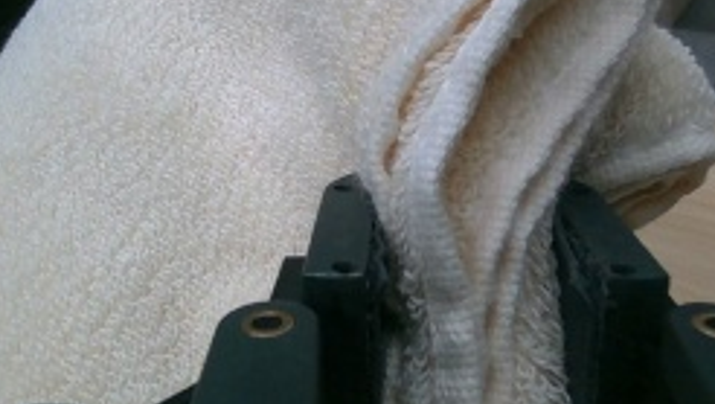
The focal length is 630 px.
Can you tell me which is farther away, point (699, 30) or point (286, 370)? point (699, 30)
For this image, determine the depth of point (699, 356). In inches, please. 2.5
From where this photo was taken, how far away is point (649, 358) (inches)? 2.9
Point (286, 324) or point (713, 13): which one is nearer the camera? point (286, 324)
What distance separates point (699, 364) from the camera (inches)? 2.4
